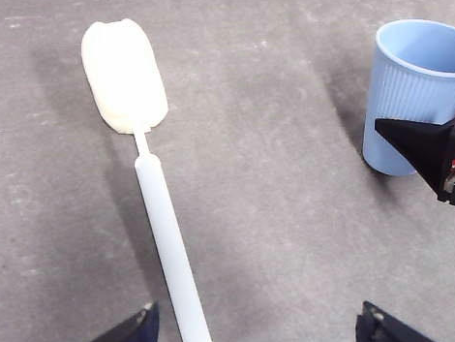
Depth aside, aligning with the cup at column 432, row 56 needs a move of 144 mm right and 78 mm up.
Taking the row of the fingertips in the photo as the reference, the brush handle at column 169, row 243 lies above it.
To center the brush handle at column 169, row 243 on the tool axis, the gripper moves 63 mm left and 46 mm down.
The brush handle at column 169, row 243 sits 309 mm from the camera.
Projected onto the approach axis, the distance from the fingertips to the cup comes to 281 mm.
